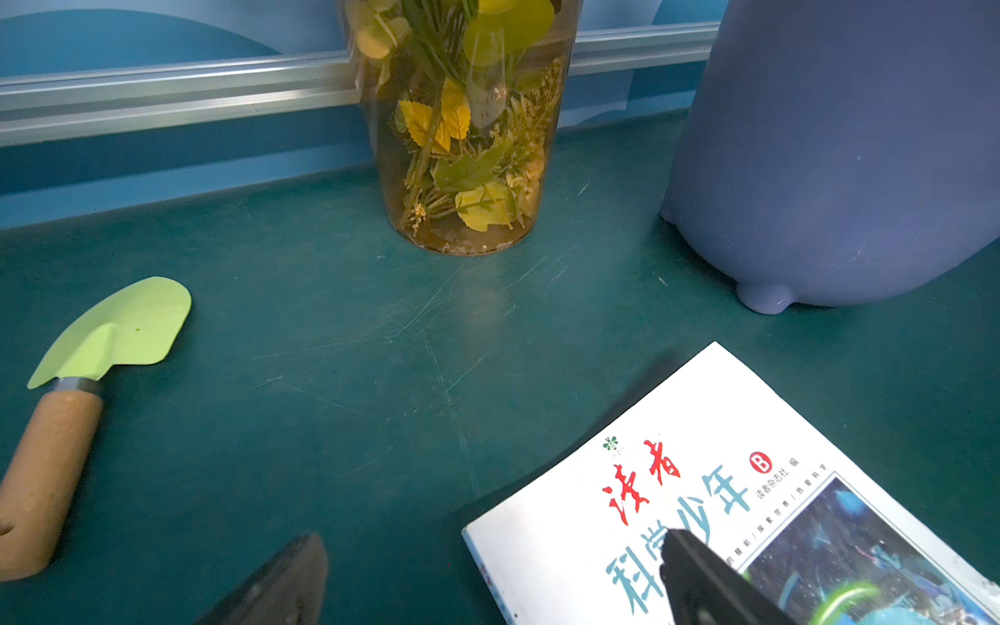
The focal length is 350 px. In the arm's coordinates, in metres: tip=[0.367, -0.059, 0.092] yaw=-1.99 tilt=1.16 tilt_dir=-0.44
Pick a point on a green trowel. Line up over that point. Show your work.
Green trowel: at (126, 330)
Where the gripper would land: (488, 558)
Offset right in the image ≈ -0.219 m
Offset up in the image ≈ 0.108 m
Image right, in the arm's axes = (cos(yaw), sin(yaw)) = (cos(-1.99), sin(-1.99)) = (-0.407, -0.913)
Image up, in the arm's axes = (-sin(yaw), cos(yaw)) = (0.913, -0.407)
Move = offset right · image right + offset up · image up = -0.219 · (-0.407, -0.913) + 0.108 · (0.913, -0.407) = (0.188, 0.156) m
Goal = tip + move = (0.367, -0.059) + (0.188, 0.156) = (0.555, 0.097) m
Length of the move = √(0.188² + 0.156²) = 0.244 m
Lined up to begin with (within 0.02 m)? 0.244 ≥ 0.02, so no
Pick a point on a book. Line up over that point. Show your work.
Book: at (710, 461)
Where the gripper would land: (488, 558)
Offset right in the image ≈ 0.111 m
Offset up in the image ≈ 0.039 m
Image right, in the arm's axes = (cos(yaw), sin(yaw)) = (cos(-1.99), sin(-1.99)) = (-0.407, -0.913)
Image up, in the arm's axes = (-sin(yaw), cos(yaw)) = (0.913, -0.407)
Move = offset right · image right + offset up · image up = 0.111 · (-0.407, -0.913) + 0.039 · (0.913, -0.407) = (-0.010, -0.117) m
Goal = tip + move = (0.367, -0.059) + (-0.010, -0.117) = (0.357, -0.176) m
Length of the move = √((-0.010)² + (-0.117)²) = 0.117 m
Lined up to begin with (within 0.02 m)? 0.117 ≥ 0.02, so no
